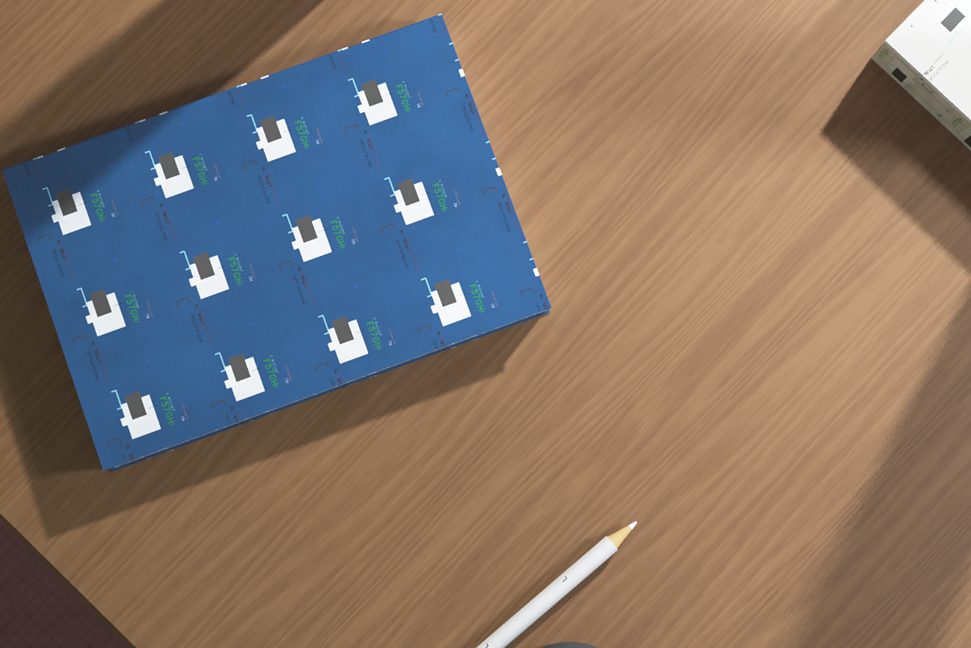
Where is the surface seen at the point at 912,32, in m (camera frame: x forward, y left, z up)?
(0.817, -0.220, 0.150)

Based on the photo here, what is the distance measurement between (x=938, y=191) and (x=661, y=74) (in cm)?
15.8

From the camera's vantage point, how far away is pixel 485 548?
2.674 feet

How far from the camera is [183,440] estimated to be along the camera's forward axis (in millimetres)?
803

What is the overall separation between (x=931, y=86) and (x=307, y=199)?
32.5cm

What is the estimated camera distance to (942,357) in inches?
32.52

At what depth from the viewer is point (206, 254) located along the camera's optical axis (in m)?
0.814

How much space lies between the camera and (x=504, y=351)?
827 mm

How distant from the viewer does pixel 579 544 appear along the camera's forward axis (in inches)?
32.09

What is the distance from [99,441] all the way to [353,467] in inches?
5.07

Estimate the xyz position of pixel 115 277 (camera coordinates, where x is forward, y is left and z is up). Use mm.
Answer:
(813, 189, 24)

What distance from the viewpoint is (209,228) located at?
2.676ft

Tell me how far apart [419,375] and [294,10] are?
207 millimetres

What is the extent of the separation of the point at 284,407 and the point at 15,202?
17.4 centimetres

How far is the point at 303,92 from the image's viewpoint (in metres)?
0.824

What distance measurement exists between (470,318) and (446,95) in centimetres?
11.7

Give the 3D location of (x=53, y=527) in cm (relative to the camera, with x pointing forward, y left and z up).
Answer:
(81.7, 22.2, -10.5)

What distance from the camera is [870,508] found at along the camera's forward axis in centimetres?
81.7
